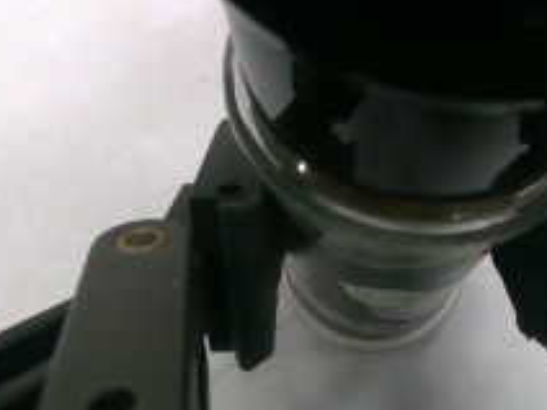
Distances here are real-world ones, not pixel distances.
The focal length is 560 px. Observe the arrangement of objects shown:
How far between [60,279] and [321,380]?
0.066 metres

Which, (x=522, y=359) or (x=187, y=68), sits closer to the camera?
(x=522, y=359)

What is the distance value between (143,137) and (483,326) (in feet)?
0.323

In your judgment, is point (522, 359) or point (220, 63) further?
point (220, 63)

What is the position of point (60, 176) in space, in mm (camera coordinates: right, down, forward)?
(-53, -7, 150)

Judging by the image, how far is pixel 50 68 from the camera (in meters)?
0.164

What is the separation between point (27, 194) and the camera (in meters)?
0.149

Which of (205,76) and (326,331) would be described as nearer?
(326,331)

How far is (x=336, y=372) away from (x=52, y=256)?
7.3 cm

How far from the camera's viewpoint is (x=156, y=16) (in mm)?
169

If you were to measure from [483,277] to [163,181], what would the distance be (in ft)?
0.273

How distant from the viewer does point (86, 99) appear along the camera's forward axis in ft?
0.522

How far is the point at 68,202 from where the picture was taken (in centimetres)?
14.7

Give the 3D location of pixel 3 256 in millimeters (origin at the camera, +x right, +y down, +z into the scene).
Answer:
(-63, 12, 143)

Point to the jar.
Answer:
(408, 156)

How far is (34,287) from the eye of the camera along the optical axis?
139mm

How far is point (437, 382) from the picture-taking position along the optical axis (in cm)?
12.2

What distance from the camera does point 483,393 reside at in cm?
12.0
